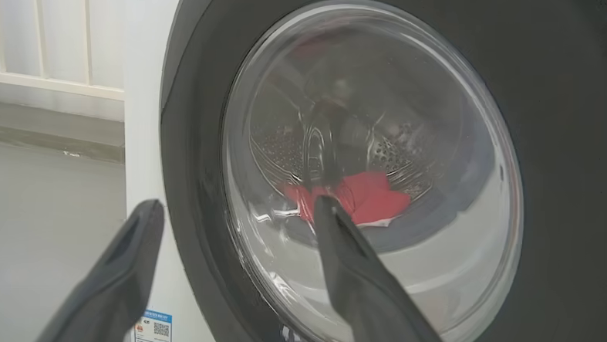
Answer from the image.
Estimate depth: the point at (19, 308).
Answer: 0.69 m
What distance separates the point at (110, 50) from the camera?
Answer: 1.32 m
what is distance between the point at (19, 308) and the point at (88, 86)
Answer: 0.95 m
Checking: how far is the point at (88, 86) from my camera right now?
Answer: 1.36 m
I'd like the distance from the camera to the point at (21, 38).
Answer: 1.30 m
